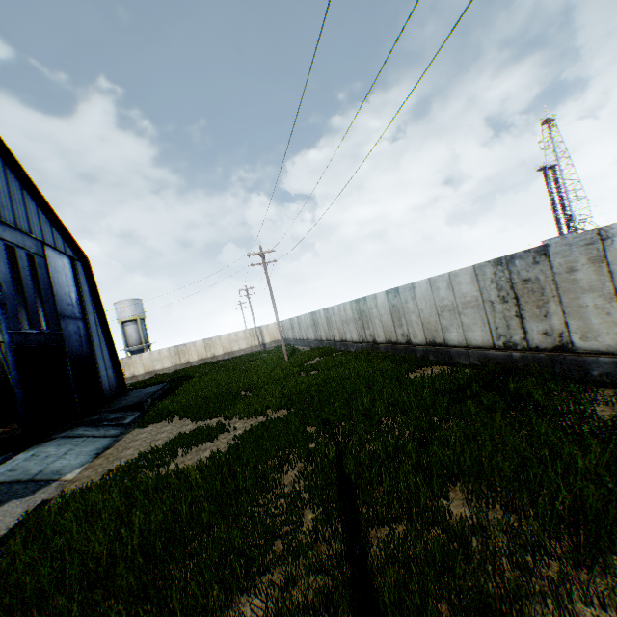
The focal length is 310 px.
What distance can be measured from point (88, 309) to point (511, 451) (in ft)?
85.4

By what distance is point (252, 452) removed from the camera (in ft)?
26.4

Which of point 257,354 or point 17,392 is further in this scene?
point 257,354

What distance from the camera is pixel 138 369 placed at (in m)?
43.5

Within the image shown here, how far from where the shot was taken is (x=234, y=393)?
53.8ft

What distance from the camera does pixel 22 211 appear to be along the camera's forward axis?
16.9 meters

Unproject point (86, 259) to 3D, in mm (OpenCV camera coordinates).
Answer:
(-16905, -3704, 23469)

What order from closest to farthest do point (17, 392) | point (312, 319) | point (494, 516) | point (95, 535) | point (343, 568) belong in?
point (343, 568), point (494, 516), point (95, 535), point (17, 392), point (312, 319)

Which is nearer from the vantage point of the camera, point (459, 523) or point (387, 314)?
point (459, 523)

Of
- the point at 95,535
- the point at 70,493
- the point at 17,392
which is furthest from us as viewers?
the point at 17,392

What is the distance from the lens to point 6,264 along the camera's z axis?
562 inches

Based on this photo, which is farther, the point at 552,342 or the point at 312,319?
the point at 312,319

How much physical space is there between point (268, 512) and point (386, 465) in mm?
2286

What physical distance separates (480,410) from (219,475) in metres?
6.29

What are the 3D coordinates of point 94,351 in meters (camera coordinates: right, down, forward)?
(-15.20, 3.05, 21.95)

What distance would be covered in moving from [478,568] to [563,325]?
7.29 m

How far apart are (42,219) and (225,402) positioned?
1636 cm

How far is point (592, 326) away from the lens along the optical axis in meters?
7.52

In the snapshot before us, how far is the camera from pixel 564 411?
255 inches

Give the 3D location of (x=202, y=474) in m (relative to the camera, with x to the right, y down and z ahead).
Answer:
(-2.52, 3.98, 7.38)

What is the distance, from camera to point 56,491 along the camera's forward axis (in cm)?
920

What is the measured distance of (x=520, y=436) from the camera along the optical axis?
5.91 meters

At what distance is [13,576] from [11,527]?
3305mm
